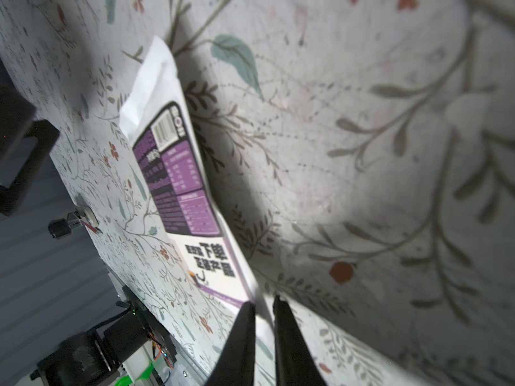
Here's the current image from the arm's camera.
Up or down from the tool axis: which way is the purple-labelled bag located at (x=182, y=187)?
up
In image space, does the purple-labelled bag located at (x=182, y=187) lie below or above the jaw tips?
above
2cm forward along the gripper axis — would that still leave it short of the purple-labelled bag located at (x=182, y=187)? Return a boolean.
true
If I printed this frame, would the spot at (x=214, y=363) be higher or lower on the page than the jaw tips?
lower
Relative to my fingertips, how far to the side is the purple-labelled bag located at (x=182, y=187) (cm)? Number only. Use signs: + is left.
+4.4
